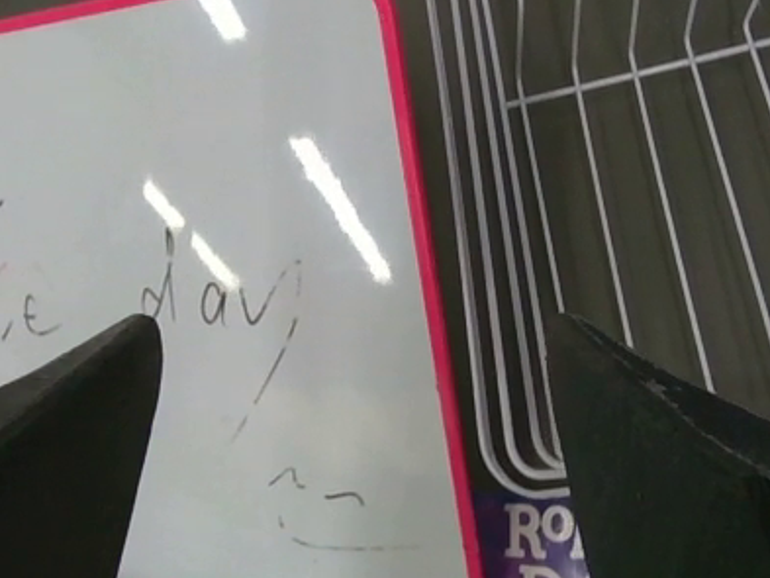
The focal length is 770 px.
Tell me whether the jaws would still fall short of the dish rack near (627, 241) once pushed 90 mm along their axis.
Yes.
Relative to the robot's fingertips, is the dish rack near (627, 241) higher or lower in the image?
Higher.
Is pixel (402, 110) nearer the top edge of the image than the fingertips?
Yes.
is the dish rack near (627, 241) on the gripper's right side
Yes.
